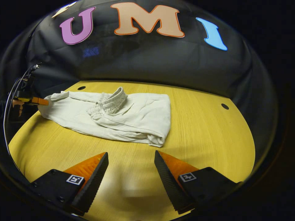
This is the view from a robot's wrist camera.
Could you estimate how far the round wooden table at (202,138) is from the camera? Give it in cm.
27.3 cm.
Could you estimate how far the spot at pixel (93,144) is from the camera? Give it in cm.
23.1 cm.
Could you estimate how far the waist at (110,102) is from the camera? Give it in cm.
29.0 cm.
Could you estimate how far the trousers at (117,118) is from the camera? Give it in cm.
25.4 cm.
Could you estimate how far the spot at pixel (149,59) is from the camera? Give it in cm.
45.6 cm.
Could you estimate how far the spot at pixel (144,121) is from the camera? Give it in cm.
25.1 cm.
